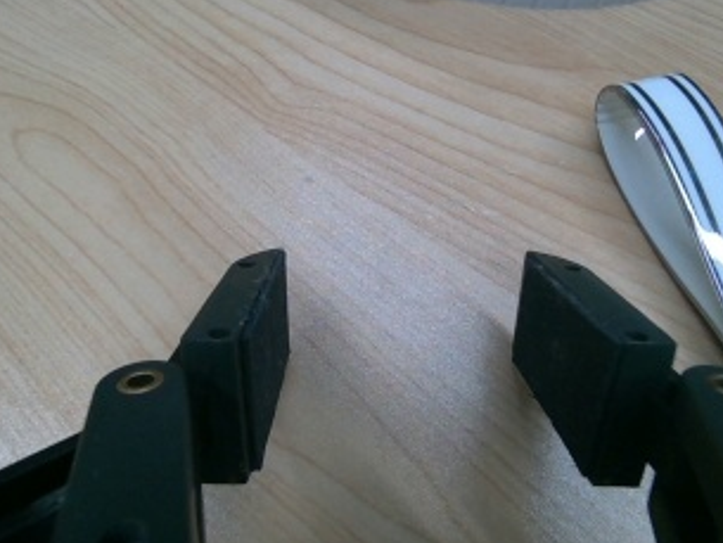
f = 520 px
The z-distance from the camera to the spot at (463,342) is 4.3 inches.
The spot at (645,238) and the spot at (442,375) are 2.4 inches apart.
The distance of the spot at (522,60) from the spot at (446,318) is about 3.6 inches.
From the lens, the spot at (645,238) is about 4.9 inches away.
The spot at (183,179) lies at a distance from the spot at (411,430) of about 3.3 inches.
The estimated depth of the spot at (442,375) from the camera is 4.2 inches.
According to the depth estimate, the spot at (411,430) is 4.0 inches from the camera.
